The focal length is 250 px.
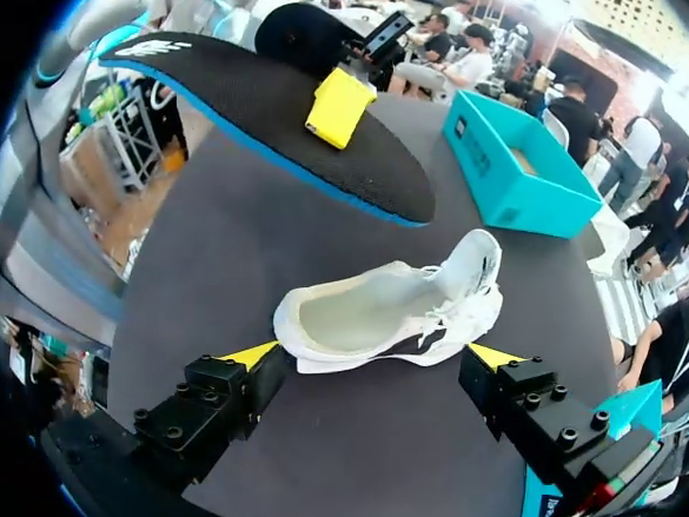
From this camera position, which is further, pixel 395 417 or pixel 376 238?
pixel 376 238

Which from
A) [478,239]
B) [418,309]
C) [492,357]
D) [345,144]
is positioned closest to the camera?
[492,357]

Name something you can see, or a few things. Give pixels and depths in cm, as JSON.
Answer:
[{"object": "shoe", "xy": [379, 313], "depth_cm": 24.4}, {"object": "insole", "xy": [275, 108], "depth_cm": 8.6}, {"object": "teal shoebox", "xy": [515, 161], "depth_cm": 31.3}]

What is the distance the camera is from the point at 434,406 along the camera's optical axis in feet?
0.840

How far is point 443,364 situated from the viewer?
11.24 inches

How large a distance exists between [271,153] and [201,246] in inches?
13.59

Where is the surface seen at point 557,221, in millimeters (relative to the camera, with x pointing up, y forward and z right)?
(79, 381, 451)

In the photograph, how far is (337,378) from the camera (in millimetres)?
274

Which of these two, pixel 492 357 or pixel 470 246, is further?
pixel 470 246

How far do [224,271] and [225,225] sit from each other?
3.41 inches

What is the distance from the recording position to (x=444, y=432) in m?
0.237

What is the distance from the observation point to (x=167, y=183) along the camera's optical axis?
1.486 m

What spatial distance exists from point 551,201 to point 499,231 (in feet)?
0.412

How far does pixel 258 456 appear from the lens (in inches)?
8.37

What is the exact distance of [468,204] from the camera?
44.3 cm

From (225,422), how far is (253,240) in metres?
0.335

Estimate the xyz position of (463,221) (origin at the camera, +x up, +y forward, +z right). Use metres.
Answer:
(0.068, 0.416, 0.218)

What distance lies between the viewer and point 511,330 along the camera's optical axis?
310 millimetres
